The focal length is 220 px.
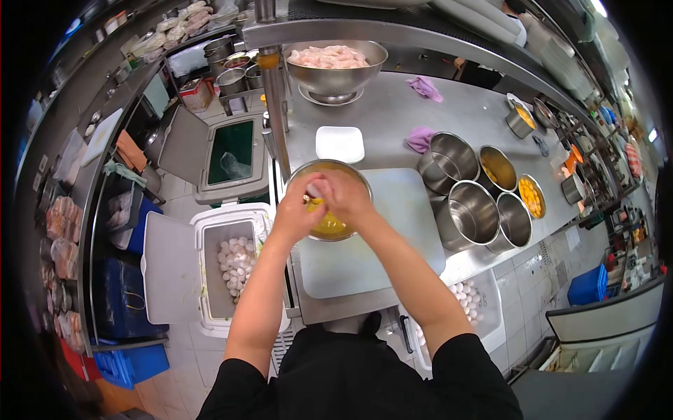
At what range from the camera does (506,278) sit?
1.619 meters

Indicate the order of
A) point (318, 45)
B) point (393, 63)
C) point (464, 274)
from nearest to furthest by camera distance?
point (464, 274), point (318, 45), point (393, 63)

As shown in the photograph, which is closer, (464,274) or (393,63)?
(464,274)

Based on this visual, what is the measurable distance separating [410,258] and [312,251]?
249 millimetres

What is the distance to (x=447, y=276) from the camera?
575 millimetres

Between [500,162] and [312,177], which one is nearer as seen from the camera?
[312,177]

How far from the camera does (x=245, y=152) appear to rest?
115.2 cm

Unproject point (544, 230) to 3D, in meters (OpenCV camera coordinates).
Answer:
(0.978, 0.087, 0.708)

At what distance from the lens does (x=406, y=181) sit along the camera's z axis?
2.152 ft

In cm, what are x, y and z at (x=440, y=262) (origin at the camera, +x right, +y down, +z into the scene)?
(27.2, 14.3, 56.0)

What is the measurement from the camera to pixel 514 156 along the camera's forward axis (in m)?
0.845

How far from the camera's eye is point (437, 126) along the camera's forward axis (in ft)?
2.743

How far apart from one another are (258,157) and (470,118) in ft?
3.447

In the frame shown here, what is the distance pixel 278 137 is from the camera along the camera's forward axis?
1.263 ft

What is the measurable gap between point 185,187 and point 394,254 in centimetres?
198.6

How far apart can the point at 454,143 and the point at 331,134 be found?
423mm

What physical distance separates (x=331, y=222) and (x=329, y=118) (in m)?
0.458

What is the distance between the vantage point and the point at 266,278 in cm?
34.2

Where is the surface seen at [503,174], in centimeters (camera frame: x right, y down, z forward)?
(66.6, -15.8, 71.7)

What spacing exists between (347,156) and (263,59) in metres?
0.434

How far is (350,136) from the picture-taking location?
0.662m

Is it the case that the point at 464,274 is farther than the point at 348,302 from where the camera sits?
Yes

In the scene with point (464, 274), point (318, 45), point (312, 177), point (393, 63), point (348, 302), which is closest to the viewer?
point (312, 177)
